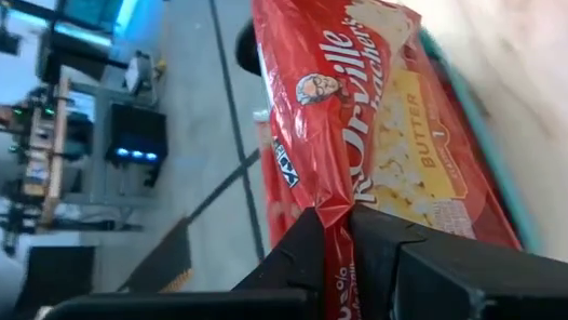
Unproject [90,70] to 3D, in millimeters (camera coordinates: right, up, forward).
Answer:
(-2045, 942, 3763)

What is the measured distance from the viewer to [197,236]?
2399 millimetres

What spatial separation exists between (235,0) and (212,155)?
1095 mm

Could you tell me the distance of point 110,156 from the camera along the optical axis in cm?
291.3

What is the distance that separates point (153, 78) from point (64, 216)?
1.523 meters

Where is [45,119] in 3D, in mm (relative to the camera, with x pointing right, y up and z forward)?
(-2000, 341, 3003)

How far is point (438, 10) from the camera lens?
0.319 meters

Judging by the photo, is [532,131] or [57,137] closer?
[532,131]

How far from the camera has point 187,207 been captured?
8.508 feet

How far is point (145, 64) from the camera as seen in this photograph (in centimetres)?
360.4

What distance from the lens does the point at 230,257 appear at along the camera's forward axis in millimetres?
1992

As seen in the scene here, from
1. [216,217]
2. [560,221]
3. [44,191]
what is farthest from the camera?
[44,191]

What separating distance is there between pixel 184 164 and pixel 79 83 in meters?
1.377

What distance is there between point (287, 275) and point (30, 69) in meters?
4.341

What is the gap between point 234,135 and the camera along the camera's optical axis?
2157mm

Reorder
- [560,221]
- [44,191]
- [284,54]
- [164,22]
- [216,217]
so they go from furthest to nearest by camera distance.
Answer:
[164,22] > [44,191] > [216,217] > [560,221] > [284,54]

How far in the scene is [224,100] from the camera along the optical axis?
7.765ft

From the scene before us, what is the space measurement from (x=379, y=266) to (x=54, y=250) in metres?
4.355

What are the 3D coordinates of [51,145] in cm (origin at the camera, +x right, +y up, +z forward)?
(-189.1, 11.8, 290.3)

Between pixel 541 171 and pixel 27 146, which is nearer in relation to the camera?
pixel 541 171

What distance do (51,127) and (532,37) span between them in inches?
136.23

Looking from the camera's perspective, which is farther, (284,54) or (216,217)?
(216,217)

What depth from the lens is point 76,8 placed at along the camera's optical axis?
3.871 metres
